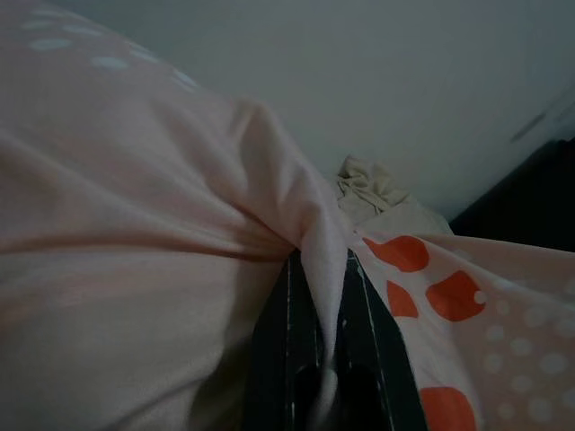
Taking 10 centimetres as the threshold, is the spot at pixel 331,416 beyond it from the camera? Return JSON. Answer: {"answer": false}
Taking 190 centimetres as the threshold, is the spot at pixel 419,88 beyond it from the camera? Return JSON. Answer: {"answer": false}
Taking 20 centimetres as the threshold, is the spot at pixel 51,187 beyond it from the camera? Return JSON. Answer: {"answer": false}
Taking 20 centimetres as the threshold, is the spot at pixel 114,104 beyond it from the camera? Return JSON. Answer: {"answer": false}
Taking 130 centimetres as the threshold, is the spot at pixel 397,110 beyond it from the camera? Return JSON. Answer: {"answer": false}
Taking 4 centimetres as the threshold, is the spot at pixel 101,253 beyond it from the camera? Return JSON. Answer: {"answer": true}
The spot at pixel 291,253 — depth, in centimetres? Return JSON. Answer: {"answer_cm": 10}
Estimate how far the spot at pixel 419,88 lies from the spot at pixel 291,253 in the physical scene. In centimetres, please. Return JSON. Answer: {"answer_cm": 88}
